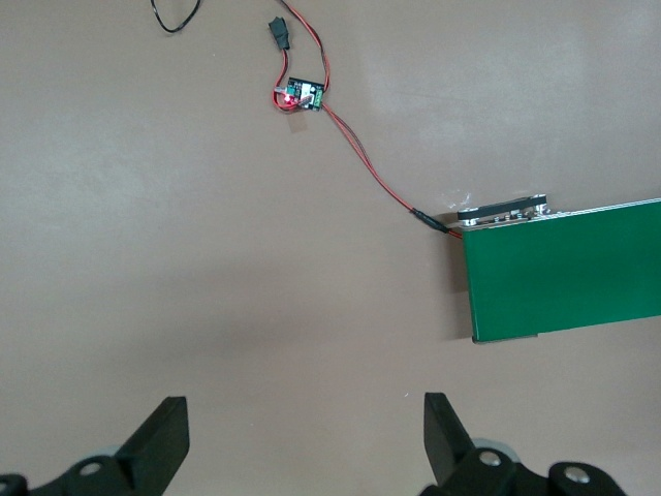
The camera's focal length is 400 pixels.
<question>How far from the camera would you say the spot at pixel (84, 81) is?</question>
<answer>54.6 centimetres.</answer>
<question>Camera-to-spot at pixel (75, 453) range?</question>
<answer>65.4 centimetres.</answer>
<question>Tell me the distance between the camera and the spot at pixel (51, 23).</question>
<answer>53.4 centimetres.</answer>
